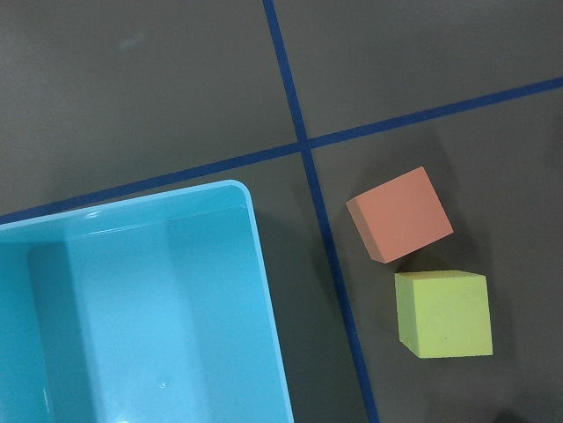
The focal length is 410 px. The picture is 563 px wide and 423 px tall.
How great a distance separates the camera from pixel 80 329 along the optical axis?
396mm

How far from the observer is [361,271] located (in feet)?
1.302

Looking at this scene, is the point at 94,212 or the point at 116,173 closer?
the point at 94,212

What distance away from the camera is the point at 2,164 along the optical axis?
40.6cm

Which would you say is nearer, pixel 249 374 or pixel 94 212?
pixel 94 212

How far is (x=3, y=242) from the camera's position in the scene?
0.354 metres

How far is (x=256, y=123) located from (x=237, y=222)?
9.9 centimetres

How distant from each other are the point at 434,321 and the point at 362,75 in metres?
0.239

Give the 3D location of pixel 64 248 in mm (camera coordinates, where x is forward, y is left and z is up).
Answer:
(400, 212, -35)

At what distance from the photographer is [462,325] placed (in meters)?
0.335

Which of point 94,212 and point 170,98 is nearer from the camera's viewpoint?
point 94,212

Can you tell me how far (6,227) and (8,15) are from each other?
0.254 m

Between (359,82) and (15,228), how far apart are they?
12.77 inches

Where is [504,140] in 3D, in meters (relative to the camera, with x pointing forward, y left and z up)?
(0.399, -0.218, 0.071)

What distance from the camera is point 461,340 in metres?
0.334

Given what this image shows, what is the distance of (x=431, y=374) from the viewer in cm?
39.2

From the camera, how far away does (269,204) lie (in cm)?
40.1

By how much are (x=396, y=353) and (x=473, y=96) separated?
26.2 cm

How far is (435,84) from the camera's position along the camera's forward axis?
0.402 m

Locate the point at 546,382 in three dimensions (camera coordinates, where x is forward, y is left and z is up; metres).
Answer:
(0.390, -0.255, -0.163)

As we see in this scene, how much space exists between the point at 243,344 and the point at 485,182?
28.2cm
